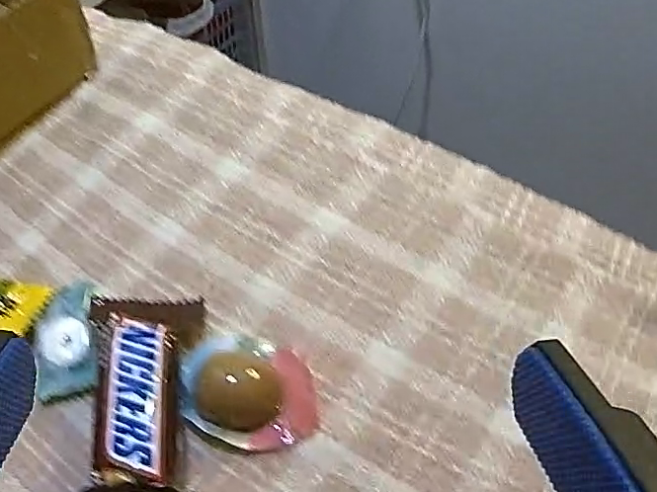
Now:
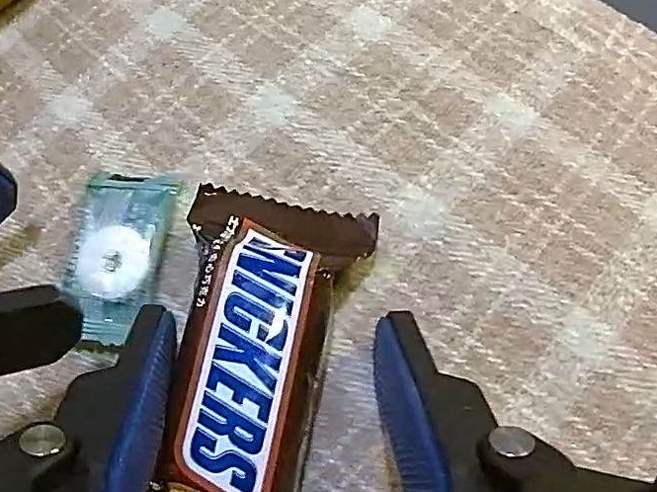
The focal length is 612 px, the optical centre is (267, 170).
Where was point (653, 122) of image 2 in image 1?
[432, 214]
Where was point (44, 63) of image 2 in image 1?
[7, 210]
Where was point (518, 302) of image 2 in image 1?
[335, 341]
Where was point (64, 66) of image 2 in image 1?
[22, 212]
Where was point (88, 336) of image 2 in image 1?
[60, 388]
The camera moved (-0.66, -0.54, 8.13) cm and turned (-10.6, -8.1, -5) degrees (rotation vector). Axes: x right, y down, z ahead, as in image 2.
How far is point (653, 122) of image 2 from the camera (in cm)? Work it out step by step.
Match in image 1: (432, 214)
Lens distortion: too large to triangulate
Depth ≈ 14.0 cm
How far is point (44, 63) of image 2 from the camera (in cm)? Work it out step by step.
Match in image 1: (7, 210)
Lens distortion: too large to triangulate
Depth ≈ 18.4 cm
